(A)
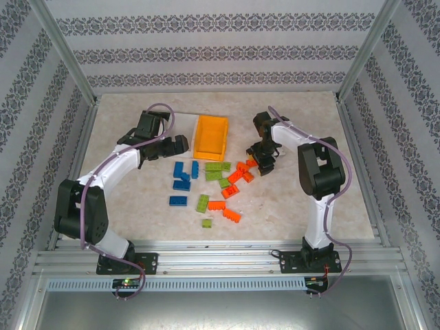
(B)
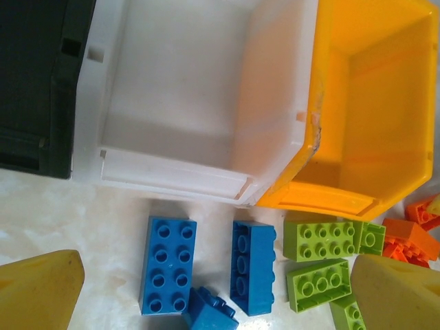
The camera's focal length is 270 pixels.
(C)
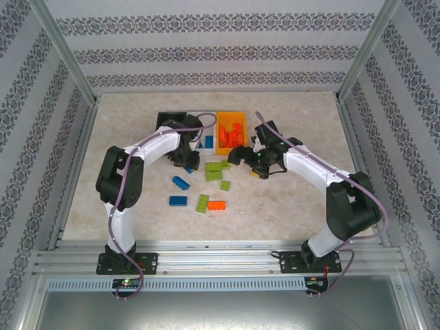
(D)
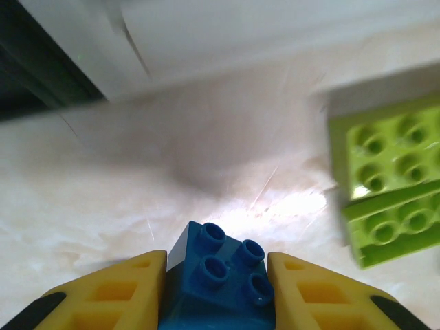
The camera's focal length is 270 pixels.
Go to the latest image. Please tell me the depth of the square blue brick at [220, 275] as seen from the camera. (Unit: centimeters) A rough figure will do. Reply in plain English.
The distance from the camera to the square blue brick at [220, 275] is 8 centimeters.

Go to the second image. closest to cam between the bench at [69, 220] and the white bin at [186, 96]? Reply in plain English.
Between the white bin at [186, 96] and the bench at [69, 220], the nearer to the camera turns out to be the bench.

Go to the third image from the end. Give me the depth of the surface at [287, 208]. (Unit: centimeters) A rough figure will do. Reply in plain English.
In camera coordinates, the surface at [287, 208] has a depth of 21 centimeters.

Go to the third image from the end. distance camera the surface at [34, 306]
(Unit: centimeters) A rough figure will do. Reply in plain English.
The surface at [34, 306] lies at roughly 7 centimeters from the camera.

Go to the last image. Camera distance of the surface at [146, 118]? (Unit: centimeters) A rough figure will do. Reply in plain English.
The range from the camera to the surface at [146, 118] is 12 centimeters.

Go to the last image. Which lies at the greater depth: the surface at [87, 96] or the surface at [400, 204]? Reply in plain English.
Looking at the surface at [87, 96] and the surface at [400, 204], the one further back is the surface at [400, 204].

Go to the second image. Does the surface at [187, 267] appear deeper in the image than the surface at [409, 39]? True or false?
False.

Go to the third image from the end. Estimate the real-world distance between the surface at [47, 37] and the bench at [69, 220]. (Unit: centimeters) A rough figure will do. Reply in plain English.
In the real scene, the surface at [47, 37] and the bench at [69, 220] are separated by 12 centimeters, point to point.

